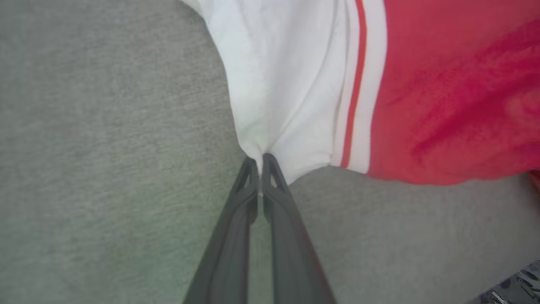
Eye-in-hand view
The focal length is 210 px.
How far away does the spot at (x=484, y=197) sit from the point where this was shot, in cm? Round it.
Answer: 12 cm
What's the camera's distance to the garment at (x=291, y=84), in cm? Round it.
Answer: 11 cm
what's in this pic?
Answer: A dark two-fingered gripper is at the edge of a piece of fabric with white and red sections, lying on a plain greyish surface.
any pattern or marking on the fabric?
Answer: A thin red stripe runs through its white part, close to the large red section.
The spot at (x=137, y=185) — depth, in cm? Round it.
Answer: 10 cm
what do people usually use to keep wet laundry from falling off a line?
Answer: Clothespins
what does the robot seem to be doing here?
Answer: Grasping or handling fabric
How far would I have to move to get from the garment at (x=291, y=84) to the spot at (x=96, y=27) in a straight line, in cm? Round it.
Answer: 11 cm
